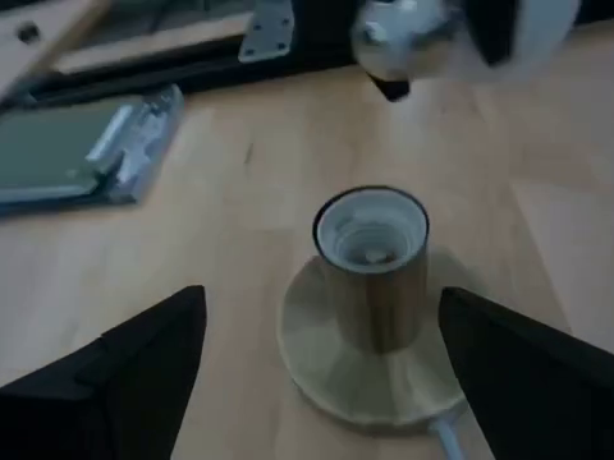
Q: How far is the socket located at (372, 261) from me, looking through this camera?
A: Somewhere near 15.4 cm.
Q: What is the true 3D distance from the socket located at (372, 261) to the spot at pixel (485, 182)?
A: Close to 13.8 cm.
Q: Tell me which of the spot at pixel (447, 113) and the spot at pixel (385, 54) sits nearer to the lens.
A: It looks like the spot at pixel (385, 54) is nearer.
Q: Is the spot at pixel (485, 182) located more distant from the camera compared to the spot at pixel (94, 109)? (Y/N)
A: N.
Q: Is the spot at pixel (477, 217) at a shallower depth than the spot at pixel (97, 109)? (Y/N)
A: Y.
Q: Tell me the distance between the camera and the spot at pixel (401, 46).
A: Estimated at 12.4 cm.
